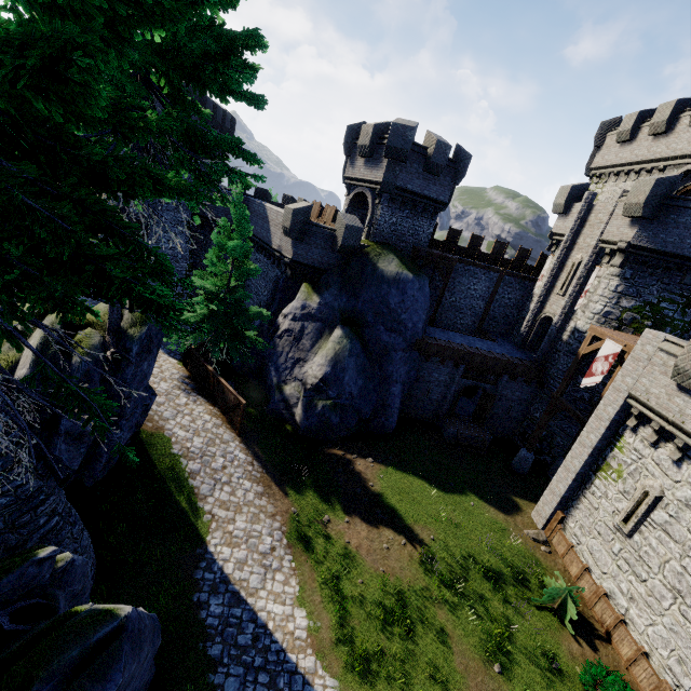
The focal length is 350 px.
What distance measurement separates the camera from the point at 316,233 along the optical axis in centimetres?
2172

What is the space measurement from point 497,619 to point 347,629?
19.8 feet

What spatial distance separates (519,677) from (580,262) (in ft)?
71.6

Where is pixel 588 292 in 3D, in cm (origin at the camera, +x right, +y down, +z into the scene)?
(1496, -328, 2123)

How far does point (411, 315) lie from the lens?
21828 millimetres

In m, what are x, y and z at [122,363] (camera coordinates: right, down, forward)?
(-5.62, 0.45, 8.70)

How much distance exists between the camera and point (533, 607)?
13.7m

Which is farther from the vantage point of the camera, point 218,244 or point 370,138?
point 370,138

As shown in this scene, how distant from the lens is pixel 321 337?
68.3 ft

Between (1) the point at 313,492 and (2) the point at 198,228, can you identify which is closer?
(1) the point at 313,492

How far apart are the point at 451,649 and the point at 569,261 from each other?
23.0 metres

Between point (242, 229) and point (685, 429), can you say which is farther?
point (242, 229)

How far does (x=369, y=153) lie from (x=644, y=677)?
2707cm

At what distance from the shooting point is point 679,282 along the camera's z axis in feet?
58.5

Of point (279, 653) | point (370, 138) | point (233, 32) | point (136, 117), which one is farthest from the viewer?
point (370, 138)

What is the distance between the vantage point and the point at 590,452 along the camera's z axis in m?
15.6

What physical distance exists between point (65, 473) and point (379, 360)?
51.9 ft

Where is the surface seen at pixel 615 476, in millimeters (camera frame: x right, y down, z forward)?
(11504, 5580, 14695)

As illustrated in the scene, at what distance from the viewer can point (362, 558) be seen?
1380 centimetres

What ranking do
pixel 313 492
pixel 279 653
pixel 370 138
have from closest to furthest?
pixel 279 653 < pixel 313 492 < pixel 370 138

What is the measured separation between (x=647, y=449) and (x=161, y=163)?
1906 centimetres

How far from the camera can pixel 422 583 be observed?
13492 mm

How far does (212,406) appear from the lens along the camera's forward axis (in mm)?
17688
